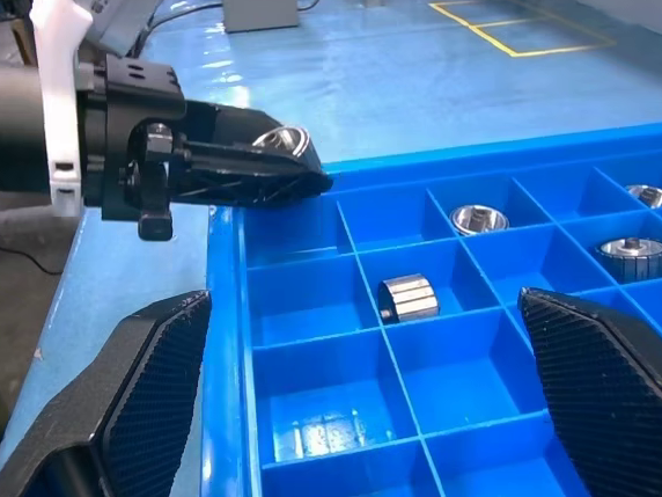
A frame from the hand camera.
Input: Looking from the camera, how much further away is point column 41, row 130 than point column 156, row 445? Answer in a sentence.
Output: It's 88 millimeters farther away.
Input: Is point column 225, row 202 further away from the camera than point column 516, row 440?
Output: yes
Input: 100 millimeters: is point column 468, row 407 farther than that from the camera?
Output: yes
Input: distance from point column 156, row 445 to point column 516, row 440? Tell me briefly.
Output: 145 millimeters or so.
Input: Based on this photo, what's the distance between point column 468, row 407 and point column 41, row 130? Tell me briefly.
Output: Close to 206 millimeters.
